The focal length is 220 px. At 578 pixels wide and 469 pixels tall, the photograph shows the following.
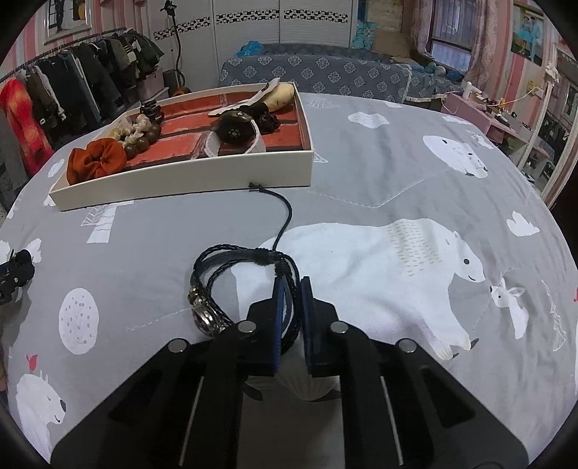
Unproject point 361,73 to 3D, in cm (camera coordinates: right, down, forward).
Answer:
(48.3, -103.3, 115.0)

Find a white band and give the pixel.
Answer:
[235, 132]

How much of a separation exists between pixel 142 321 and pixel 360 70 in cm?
161.2

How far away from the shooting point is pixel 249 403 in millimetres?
84

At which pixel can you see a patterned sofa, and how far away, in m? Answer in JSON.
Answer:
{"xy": [325, 76], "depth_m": 1.179}

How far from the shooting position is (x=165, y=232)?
6.16 inches

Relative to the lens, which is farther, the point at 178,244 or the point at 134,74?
the point at 134,74

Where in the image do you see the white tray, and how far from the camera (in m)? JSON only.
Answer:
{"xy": [181, 177], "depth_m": 0.170}

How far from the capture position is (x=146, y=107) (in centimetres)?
25.9

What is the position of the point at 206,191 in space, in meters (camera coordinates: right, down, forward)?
(-0.071, -0.034, 0.185)

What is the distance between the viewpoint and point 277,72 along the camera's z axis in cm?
114.7

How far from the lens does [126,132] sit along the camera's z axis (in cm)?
22.3

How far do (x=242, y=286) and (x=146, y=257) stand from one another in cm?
8.0

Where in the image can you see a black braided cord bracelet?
(238, 285)

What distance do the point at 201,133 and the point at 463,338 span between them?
342 millimetres

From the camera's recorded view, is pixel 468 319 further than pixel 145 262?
No

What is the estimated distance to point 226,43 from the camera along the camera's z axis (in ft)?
7.436

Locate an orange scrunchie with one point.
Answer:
(96,161)

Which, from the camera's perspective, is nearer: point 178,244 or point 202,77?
point 178,244

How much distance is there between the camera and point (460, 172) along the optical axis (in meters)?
0.201

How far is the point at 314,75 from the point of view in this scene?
1175 mm

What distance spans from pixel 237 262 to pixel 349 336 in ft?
0.293
